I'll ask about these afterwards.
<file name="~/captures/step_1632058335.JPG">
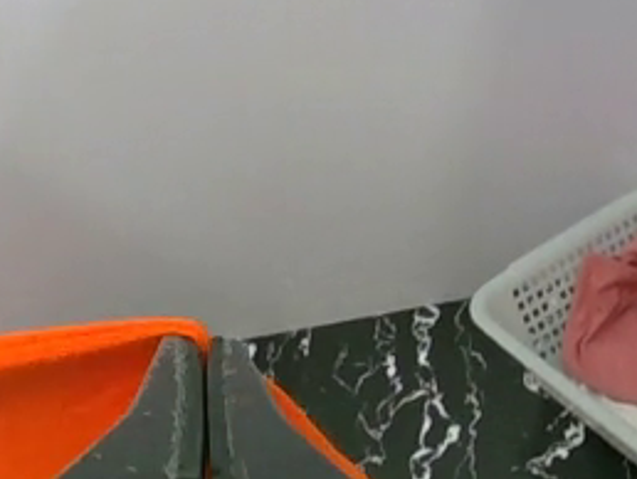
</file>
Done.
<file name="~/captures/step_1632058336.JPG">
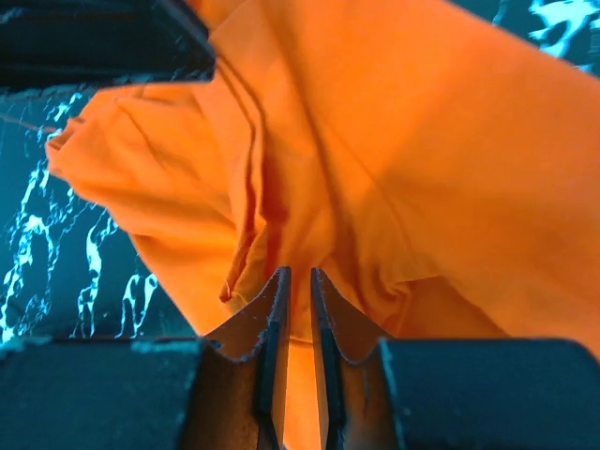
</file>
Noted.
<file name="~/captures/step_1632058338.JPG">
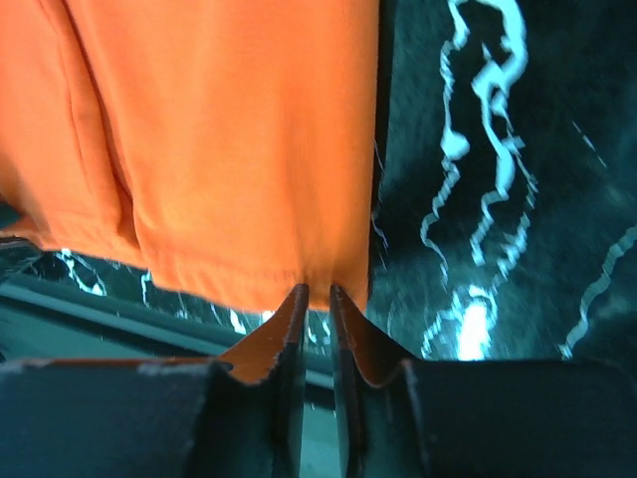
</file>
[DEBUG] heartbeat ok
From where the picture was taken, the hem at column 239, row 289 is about 16 cm away.
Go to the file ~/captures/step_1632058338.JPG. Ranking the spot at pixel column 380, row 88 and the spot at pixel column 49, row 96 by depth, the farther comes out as the spot at pixel column 49, row 96.
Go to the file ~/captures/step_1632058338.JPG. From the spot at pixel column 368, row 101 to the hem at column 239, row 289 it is 9 cm.
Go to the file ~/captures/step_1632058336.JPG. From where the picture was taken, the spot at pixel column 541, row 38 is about 14 cm away.
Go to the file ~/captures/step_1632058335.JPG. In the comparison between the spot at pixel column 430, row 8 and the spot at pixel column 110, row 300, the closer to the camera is the spot at pixel column 430, row 8.
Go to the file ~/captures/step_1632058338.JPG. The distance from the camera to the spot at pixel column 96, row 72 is 14 cm.
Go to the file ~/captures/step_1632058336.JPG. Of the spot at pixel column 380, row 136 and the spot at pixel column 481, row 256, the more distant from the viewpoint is the spot at pixel column 380, row 136.
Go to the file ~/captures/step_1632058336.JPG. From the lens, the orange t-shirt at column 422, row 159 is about 16 cm away.
